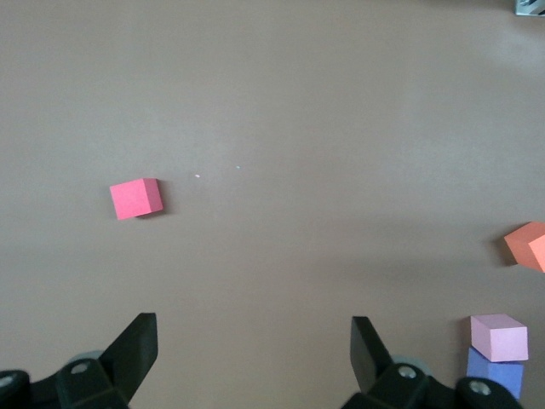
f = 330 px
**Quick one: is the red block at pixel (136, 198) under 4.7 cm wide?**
Nope.

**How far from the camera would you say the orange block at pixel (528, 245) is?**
54.9 cm.

